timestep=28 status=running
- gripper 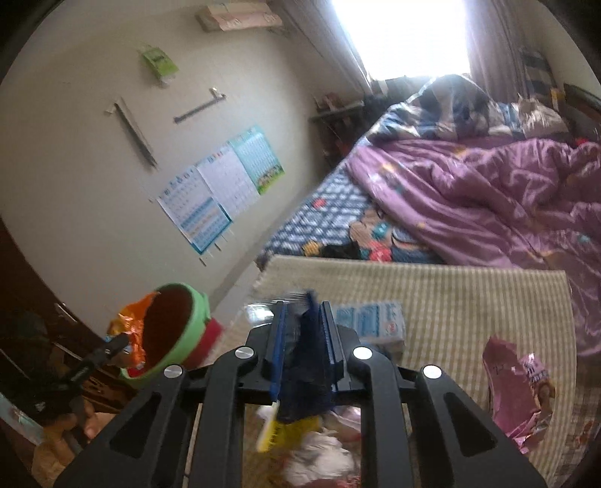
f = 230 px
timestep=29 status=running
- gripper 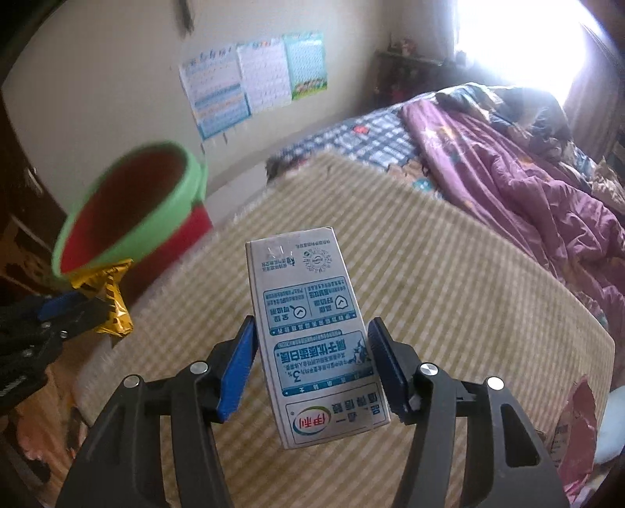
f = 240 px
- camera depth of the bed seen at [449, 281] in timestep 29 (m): 0.182
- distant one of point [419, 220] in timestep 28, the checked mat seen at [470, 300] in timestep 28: point [419, 220] in timestep 28
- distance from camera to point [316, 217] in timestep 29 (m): 0.232
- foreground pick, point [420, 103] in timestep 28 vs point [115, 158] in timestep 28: point [115, 158] in timestep 28
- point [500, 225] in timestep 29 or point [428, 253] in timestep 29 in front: point [428, 253] in timestep 29
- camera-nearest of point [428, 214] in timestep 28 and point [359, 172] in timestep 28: point [428, 214] in timestep 28
